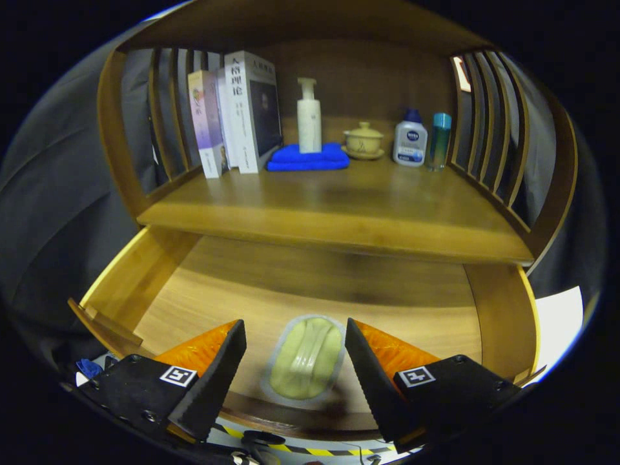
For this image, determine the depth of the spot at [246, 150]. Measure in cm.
It's 31.0 centimetres away.
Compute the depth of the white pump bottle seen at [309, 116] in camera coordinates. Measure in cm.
Maybe 32.1 centimetres.
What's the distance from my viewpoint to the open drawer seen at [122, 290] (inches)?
Approximately 7.4 inches.
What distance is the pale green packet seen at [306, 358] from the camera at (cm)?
Depth: 17.5 centimetres.
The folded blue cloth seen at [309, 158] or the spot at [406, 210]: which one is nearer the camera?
Going with the spot at [406, 210].
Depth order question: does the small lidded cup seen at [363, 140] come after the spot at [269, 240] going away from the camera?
Yep
